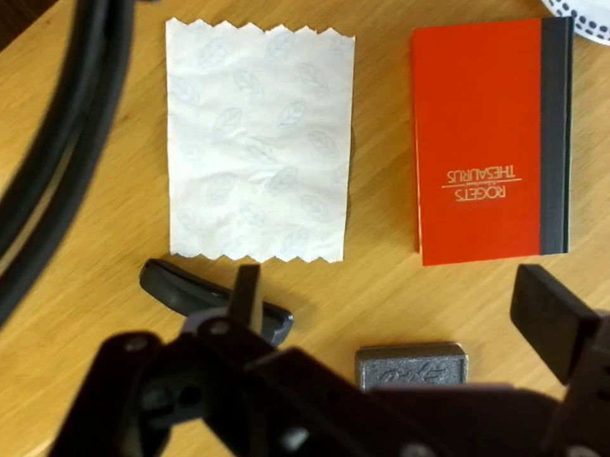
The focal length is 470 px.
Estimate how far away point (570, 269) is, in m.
0.55
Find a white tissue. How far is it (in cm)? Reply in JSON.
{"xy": [260, 139], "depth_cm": 49.7}
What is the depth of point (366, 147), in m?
0.51
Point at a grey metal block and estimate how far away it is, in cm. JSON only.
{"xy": [411, 365], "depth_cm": 53.4}
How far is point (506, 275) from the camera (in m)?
0.54
